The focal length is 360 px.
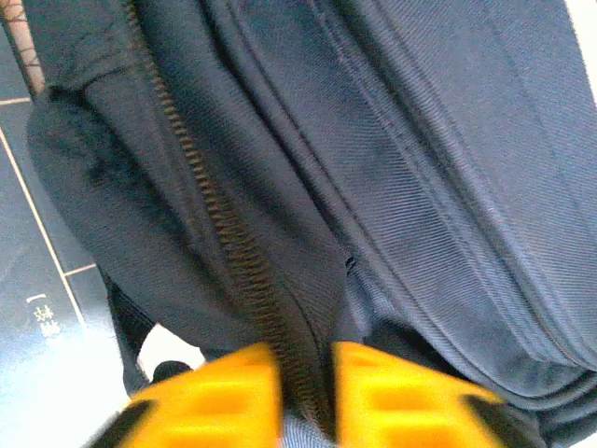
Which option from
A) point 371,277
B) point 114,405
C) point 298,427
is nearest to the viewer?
point 298,427

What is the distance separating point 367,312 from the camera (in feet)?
0.374

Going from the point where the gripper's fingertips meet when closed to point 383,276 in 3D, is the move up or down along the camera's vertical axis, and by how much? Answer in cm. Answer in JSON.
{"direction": "up", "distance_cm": 1.9}

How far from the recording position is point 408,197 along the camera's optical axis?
101 millimetres

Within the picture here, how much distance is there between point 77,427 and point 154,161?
0.102 meters

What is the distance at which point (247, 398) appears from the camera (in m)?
0.065

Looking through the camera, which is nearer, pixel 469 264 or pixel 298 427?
pixel 298 427

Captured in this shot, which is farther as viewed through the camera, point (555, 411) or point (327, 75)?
point (555, 411)

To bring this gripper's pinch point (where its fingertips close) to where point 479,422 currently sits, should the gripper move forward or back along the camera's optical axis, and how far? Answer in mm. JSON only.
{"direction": "back", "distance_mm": 38}

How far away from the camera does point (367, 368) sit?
7.4 centimetres

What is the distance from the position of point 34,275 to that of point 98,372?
0.039m

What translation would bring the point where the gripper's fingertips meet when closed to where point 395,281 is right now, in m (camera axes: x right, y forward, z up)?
(0.025, 0.011, 0.018)

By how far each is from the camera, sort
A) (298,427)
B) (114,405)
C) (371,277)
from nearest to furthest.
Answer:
1. (298,427)
2. (371,277)
3. (114,405)

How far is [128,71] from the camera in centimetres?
8.3

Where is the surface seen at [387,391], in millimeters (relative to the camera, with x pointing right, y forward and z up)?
(17, 71, -33)

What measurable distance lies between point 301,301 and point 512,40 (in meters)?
0.088

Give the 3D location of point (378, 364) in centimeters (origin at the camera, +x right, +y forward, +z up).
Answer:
(1.6, 7.6, -2.9)

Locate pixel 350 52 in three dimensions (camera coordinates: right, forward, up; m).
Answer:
(0.012, 0.089, 0.042)

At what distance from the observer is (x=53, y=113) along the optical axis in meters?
0.087

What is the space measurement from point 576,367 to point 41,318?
19.7cm

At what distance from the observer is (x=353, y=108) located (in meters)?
0.093

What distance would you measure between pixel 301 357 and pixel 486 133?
74mm

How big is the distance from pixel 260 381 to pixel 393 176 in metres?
0.061

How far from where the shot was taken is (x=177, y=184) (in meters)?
0.087

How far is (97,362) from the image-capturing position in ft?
0.400

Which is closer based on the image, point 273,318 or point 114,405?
point 273,318

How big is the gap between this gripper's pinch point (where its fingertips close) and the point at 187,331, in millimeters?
33
